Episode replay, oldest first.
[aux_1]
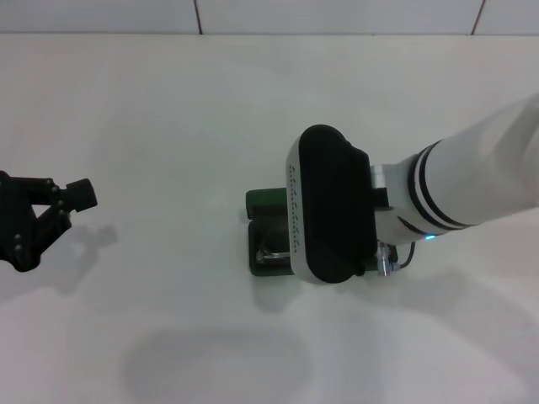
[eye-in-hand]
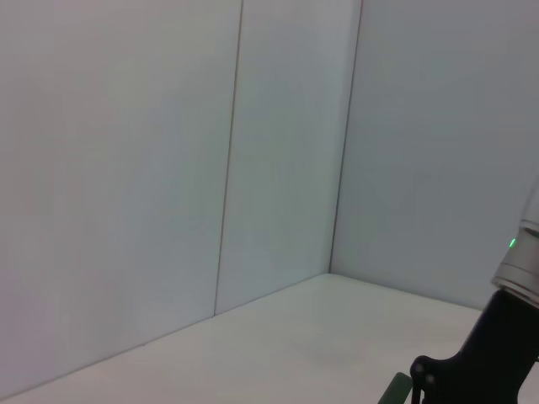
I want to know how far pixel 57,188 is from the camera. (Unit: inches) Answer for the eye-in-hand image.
19.2 inches.
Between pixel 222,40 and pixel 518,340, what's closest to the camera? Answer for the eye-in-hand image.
Pixel 518,340.
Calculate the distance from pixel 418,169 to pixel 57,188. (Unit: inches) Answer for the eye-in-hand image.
26.4 inches.
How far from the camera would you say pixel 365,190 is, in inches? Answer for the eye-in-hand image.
39.8 inches.
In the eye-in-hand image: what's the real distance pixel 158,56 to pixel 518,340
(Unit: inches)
17.5 inches.
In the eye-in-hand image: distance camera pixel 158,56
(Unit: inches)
22.4 inches.
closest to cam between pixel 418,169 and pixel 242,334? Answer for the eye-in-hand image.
Pixel 242,334.
